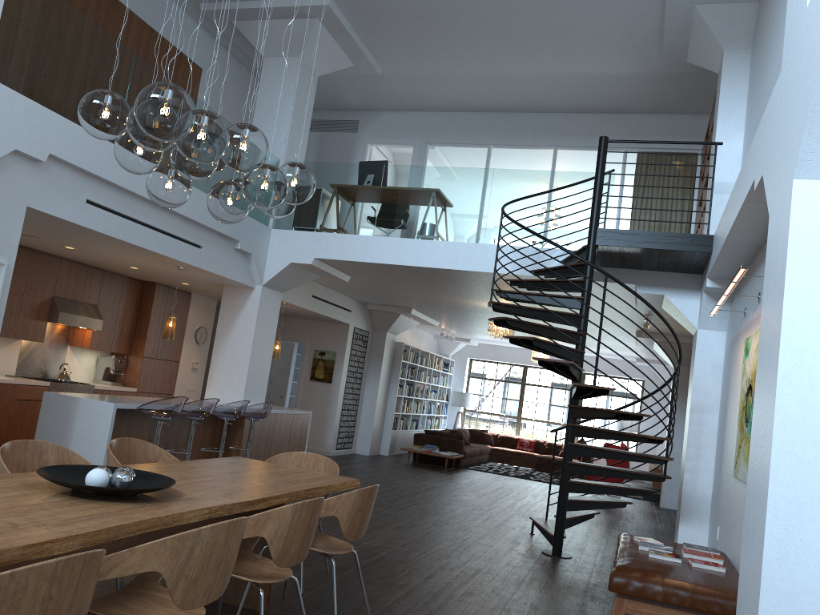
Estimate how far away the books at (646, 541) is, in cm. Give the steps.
Edge pixels: (633, 539), (663, 543)
Actual size ≈ 24.7 cm
Size in pixels = √((663 - 633)² + (543 - 539)²) = 30 px
Focal length ≈ 710 px
Depth = focal length × actual size / size in pixels = 710 × 24.7 / 30 = 584.6 cm
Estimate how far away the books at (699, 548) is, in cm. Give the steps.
Edge pixels: (682, 544), (720, 553)
Actual size ≈ 31.2 cm
Size in pixels = √((720 - 682)² + (553 - 544)²) = 39 px
Depth = focal length × actual size / size in pixels = 710 × 31.2 / 39 = 568.0 cm
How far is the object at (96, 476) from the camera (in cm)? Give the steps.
Edge pixels: (85, 477), (109, 477)
Actual size ≈ 11.0 cm
Size in pixels = 109 - 85 = 24 px
Depth = focal length × actual size / size in pixels = 710 × 11.0 / 24 = 325.4 cm
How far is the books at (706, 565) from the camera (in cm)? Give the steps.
Edge pixels: (688, 561), (725, 568)
Actual size ≈ 26.9 cm
Size in pixels = √((725 - 688)² + (568 - 561)²) = 38 px
Depth = focal length × actual size / size in pixels = 710 × 26.9 / 38 = 502.6 cm
